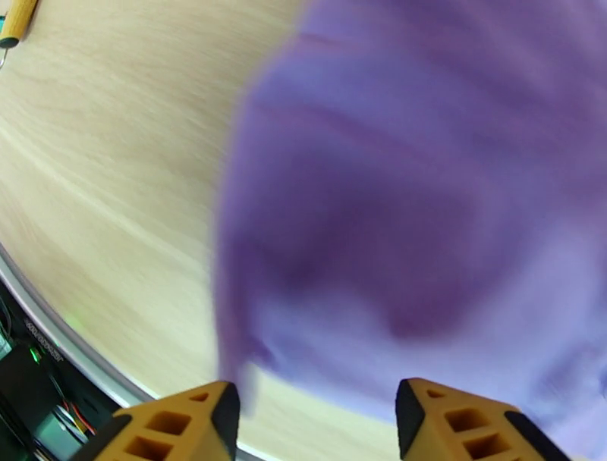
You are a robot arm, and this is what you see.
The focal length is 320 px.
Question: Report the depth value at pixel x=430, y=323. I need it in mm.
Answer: 115 mm

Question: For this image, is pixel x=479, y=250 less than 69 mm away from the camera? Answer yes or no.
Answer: No

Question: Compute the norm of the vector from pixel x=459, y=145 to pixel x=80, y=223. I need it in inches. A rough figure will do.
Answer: 6 in

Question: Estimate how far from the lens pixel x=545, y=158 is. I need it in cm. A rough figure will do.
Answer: 9 cm

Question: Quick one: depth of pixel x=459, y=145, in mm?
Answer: 94 mm

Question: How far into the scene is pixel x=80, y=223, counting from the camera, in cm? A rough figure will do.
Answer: 12 cm

